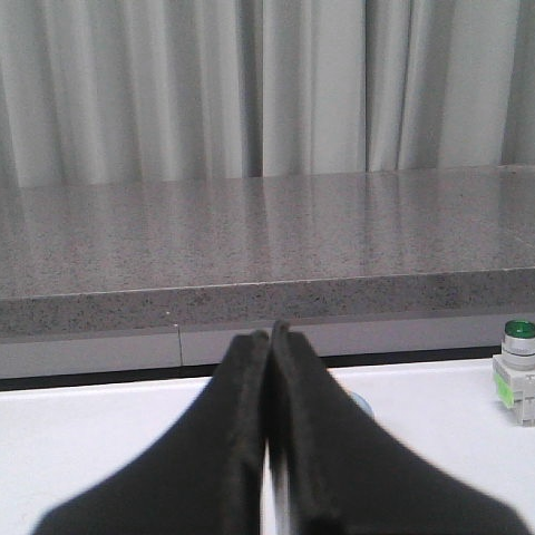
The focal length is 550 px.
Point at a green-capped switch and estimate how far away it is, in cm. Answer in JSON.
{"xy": [521, 371], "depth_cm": 43.5}
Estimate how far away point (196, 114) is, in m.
1.09
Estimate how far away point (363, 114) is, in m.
1.08
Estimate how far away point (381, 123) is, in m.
1.09
